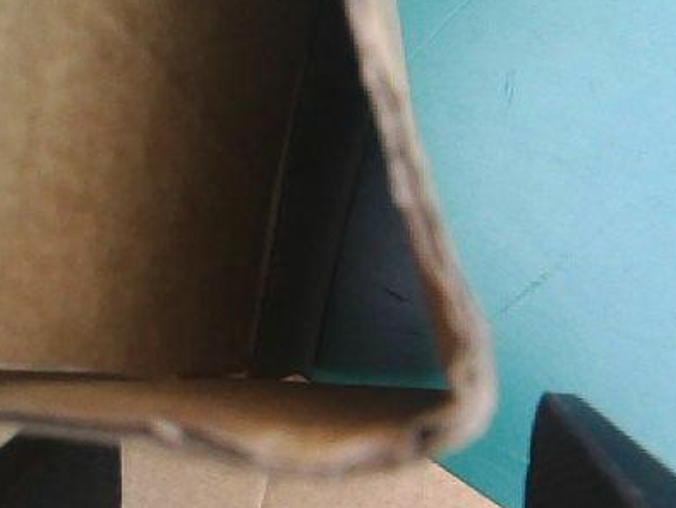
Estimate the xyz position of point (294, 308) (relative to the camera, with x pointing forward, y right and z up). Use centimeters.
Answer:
(23.0, -1.2, -1.5)

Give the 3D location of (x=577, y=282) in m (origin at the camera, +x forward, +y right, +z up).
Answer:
(0.225, 0.063, -0.007)

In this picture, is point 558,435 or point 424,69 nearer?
point 558,435

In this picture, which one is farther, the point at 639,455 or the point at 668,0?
the point at 668,0

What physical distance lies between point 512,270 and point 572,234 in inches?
0.72

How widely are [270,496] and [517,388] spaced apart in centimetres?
7.2

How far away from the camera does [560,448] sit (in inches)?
4.28

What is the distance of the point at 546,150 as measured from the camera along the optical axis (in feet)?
0.75

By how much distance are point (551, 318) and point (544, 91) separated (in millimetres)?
61

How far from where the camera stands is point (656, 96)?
0.736 feet

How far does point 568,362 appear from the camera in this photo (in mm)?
224

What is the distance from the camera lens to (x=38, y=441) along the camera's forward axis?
9.9 cm

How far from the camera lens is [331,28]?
22.7 cm

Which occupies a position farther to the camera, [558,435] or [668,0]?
[668,0]

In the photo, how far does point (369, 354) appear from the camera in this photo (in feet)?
0.75

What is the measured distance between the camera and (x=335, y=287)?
0.759 feet

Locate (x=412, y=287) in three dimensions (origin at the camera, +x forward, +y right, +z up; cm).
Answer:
(22.9, 2.0, -0.9)

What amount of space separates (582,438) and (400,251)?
0.420 ft

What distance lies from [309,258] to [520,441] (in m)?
0.07

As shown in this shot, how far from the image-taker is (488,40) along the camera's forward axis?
0.759 feet

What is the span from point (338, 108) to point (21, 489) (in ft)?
0.51
